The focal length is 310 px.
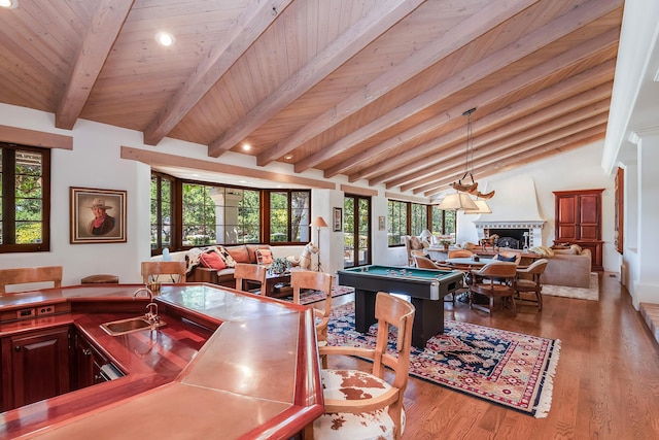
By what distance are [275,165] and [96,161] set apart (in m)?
3.13

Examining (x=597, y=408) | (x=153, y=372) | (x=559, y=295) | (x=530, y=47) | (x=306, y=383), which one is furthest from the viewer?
(x=559, y=295)

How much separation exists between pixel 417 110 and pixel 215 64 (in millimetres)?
2837

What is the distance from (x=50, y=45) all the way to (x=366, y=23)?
2803mm

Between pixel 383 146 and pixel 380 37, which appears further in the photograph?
pixel 383 146

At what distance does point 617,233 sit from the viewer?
7109 millimetres

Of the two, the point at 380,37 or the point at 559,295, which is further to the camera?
the point at 559,295

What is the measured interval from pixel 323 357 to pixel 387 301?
78 cm

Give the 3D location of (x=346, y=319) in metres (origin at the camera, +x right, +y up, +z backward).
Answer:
(0.24, -1.41, -4.39)

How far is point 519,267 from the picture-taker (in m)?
5.71

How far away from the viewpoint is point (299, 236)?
8.10m

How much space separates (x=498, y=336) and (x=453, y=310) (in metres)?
1.12

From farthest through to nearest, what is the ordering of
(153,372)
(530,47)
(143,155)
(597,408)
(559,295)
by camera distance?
1. (559,295)
2. (143,155)
3. (530,47)
4. (597,408)
5. (153,372)

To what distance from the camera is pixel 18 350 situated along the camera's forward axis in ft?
6.18

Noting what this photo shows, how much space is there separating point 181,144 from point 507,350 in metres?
5.27

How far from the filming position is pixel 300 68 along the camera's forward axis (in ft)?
11.3

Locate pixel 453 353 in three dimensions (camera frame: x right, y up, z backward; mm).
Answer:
(1294, -1396, -3246)

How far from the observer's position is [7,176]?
142 inches

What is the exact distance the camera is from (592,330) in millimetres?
3951

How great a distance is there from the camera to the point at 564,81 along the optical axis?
4926 millimetres

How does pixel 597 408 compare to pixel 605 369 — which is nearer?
pixel 597 408

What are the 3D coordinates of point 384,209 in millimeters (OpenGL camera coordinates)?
(1718, 321, -9711)

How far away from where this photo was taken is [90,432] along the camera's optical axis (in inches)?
31.9
